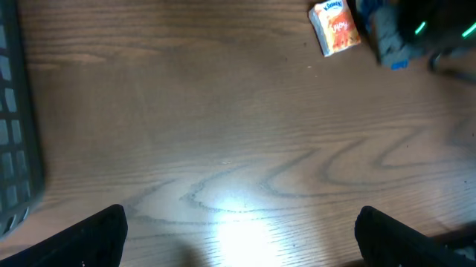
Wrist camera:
How far is the orange packet from the tool's pointing line, up or down, in the wrist camera image, in millimeters? Reply in plain English. Answer: Approximately 76 millimetres up.
Would you say the orange packet is left or right of the gripper? Reply in plain English. Answer: Easy: right.
How far ahead, along the approach direction, is the orange packet from the gripper fingers, in millimeters? Reply in plain English. Answer: It's 311 millimetres.
